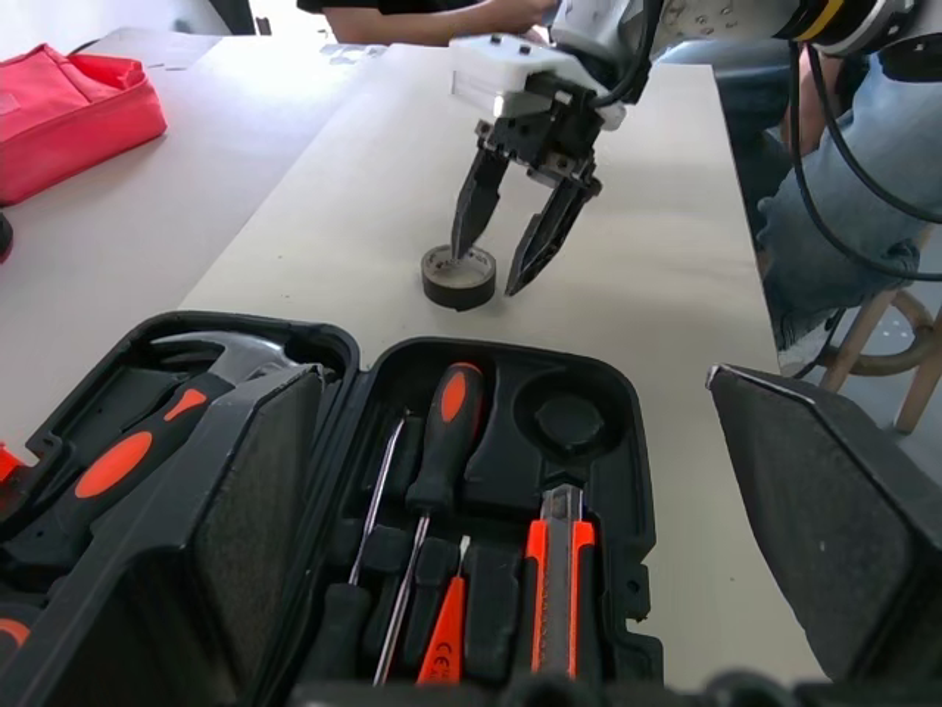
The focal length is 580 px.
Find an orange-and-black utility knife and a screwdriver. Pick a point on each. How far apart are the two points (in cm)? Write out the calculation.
Orange-and-black utility knife: at (557, 641), depth ≈ 21.5 cm
Screwdriver: at (457, 411), depth ≈ 28.4 cm
Gap in the image plane ≈ 8.9 cm
Depth gap = 28.4 - 21.5 = 6.9 cm
Distance = sqrt(gap in the image plane^2 + depth gap^2) = sqrt(8.9^2 + 6.9^2) = 11.3 cm
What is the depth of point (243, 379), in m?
0.304
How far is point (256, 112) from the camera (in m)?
0.585
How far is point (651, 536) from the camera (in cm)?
23.7
